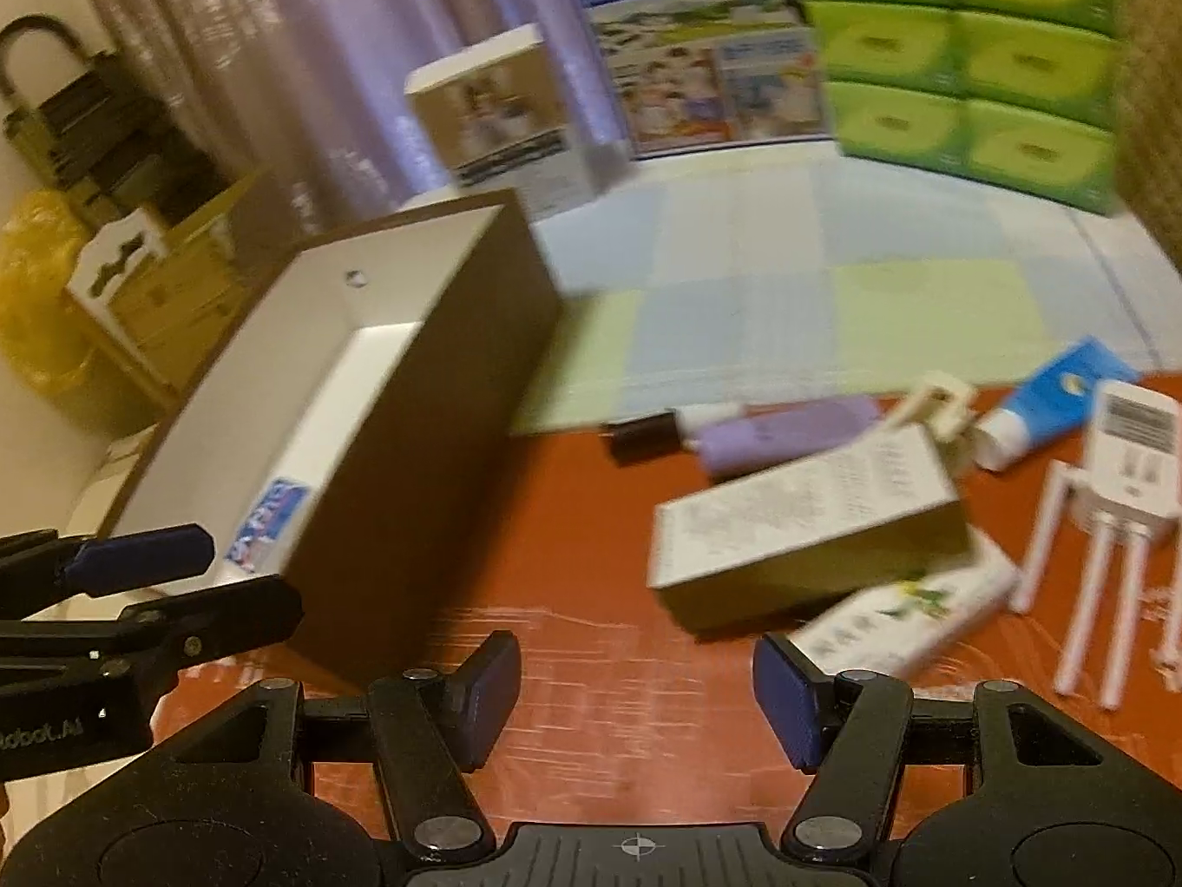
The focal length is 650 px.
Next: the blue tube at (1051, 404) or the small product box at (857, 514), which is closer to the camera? the small product box
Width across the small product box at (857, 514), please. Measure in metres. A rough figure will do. roughly 0.07 m
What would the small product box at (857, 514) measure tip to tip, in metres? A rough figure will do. roughly 0.14 m
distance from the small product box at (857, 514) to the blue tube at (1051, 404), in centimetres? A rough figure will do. roughly 17 cm
